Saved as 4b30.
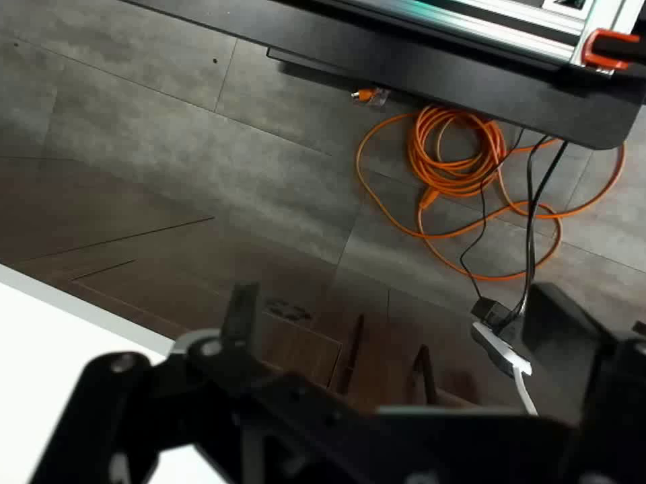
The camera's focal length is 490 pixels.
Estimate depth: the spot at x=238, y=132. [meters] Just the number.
1.29
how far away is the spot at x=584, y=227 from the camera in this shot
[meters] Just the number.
1.22
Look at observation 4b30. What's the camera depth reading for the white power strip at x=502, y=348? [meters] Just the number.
0.72
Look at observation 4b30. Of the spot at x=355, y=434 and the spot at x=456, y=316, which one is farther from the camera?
spot at x=456, y=316
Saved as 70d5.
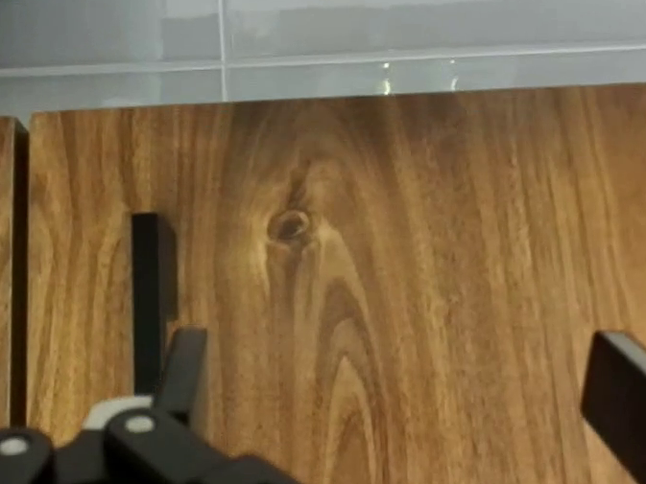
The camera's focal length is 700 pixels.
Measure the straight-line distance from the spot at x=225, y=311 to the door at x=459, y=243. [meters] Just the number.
0.10
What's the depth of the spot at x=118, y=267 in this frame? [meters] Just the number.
0.27
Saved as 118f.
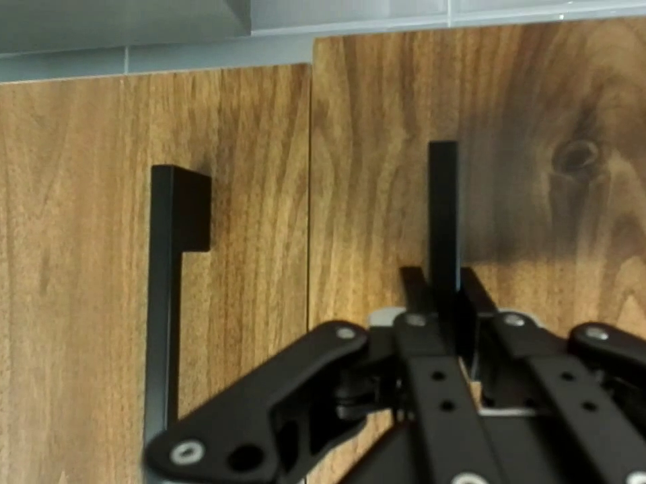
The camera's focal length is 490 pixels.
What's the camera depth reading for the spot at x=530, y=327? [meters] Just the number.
0.12
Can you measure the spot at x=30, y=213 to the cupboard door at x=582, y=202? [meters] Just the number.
0.26
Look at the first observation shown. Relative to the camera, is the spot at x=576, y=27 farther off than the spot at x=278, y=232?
No
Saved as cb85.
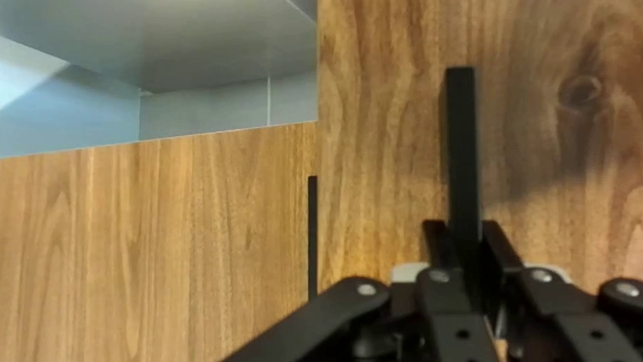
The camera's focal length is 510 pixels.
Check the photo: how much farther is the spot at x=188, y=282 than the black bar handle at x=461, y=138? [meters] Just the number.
0.31
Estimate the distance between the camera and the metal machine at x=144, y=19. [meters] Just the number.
0.64
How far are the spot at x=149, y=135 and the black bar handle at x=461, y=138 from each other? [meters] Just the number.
0.86
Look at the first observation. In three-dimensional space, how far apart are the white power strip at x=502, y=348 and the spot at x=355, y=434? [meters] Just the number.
0.70
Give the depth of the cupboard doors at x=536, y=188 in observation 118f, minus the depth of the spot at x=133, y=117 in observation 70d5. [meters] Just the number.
-0.09
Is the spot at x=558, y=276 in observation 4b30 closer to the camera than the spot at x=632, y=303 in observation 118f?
No
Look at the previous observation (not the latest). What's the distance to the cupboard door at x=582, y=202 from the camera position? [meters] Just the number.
0.19
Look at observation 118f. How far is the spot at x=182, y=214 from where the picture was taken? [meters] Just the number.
0.21
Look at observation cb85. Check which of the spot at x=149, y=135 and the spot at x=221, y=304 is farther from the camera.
spot at x=149, y=135
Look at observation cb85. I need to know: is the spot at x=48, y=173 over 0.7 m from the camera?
No
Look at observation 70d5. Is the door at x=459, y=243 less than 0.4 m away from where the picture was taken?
Yes
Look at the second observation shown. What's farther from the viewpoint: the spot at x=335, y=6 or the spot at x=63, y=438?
spot at x=335, y=6
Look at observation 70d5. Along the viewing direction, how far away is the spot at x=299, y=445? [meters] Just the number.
0.26
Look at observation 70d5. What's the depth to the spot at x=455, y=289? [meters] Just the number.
0.28
